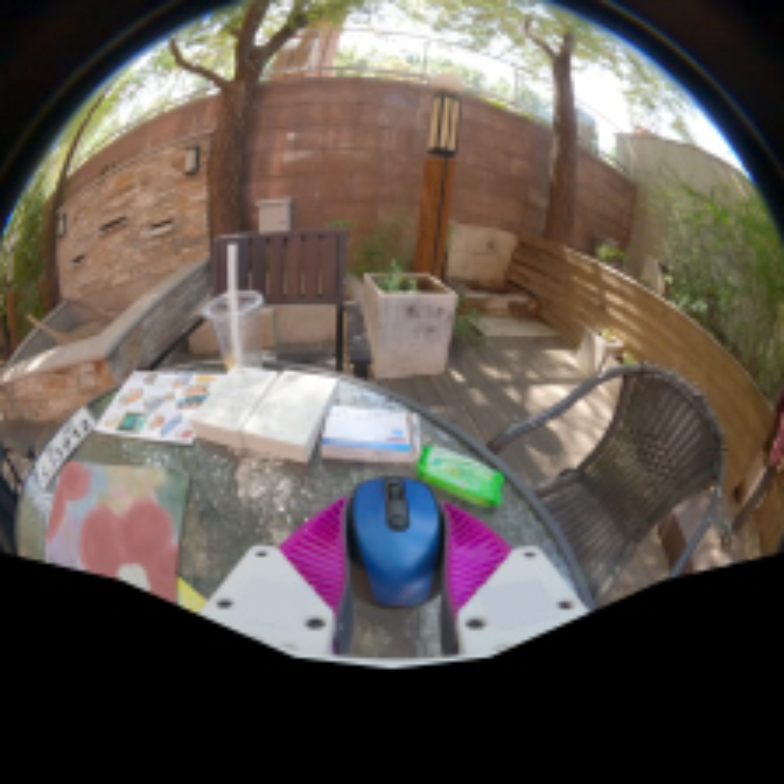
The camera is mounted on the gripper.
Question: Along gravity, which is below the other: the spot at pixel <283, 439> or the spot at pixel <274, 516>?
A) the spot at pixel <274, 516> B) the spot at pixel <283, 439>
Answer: A

